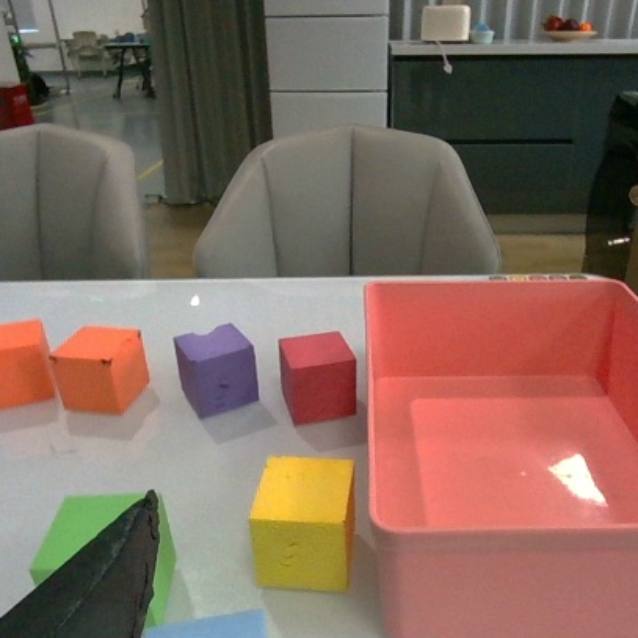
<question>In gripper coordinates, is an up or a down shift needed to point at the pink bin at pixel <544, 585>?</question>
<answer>down</answer>
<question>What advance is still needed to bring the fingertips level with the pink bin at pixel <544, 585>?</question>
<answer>15.5 centimetres</answer>
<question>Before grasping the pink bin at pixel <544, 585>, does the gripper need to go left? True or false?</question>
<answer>false</answer>
